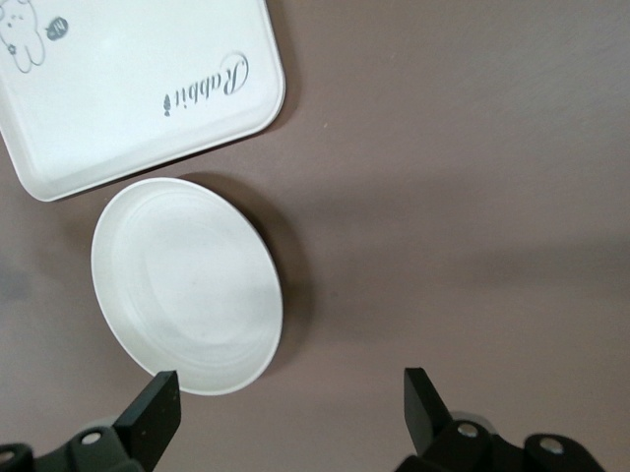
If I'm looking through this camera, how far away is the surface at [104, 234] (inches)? Close to 14.0 in.
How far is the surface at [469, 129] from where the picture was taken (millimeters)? Depth: 250 mm.
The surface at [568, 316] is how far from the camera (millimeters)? I'd estimate 255 mm.
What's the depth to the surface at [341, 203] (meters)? Roughly 0.292 m from the viewpoint.
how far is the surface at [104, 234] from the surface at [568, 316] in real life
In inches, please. ~15.2 in
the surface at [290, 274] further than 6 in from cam yes
